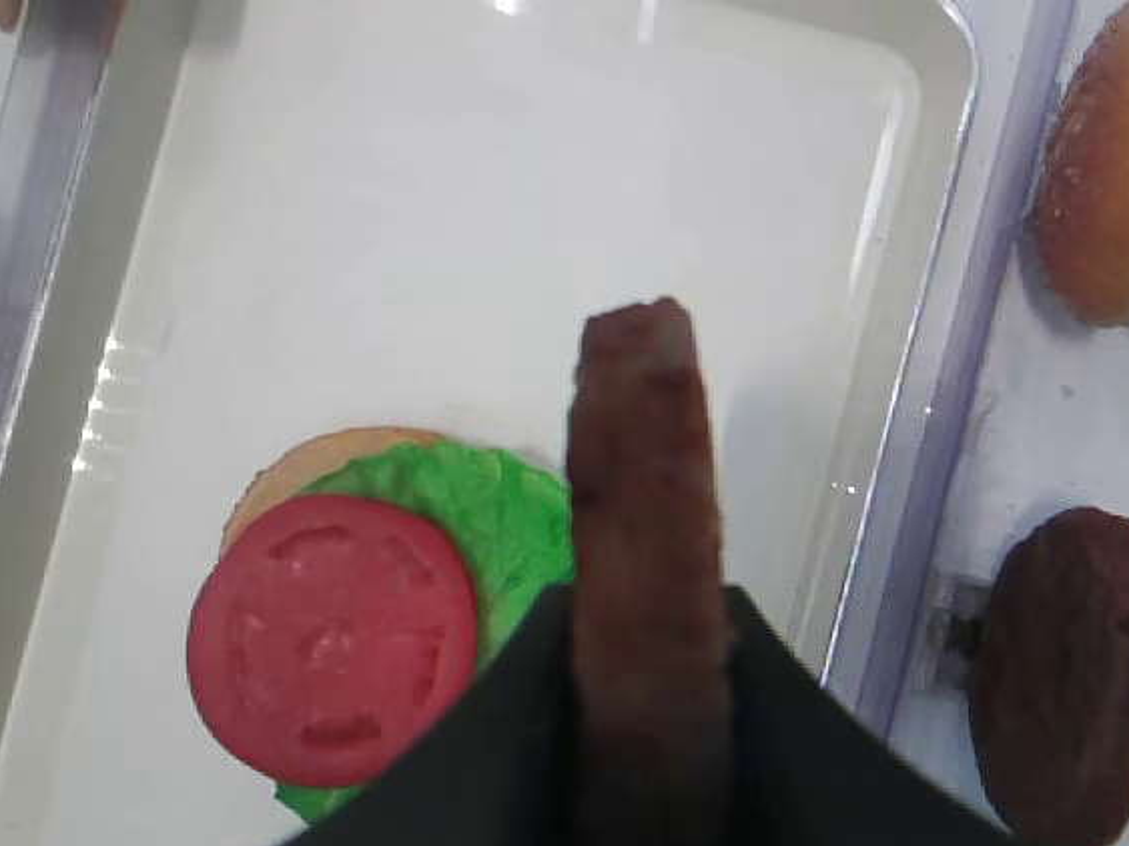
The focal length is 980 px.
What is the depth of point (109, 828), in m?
0.310
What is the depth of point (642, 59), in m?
0.309
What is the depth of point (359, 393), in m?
0.311
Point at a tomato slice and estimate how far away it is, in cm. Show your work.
Position in the image: (331, 636)
Edges: (222, 743), (438, 528)
Apparent size = √((438 − 222)² + (743 − 528)²) = 305 px
Real size ≈ 8.3 cm
Depth = focal length × real size ÷ apparent size = 980 × 8.3 ÷ 305 = 26.7 cm
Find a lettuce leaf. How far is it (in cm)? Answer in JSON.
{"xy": [506, 510], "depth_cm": 28.9}
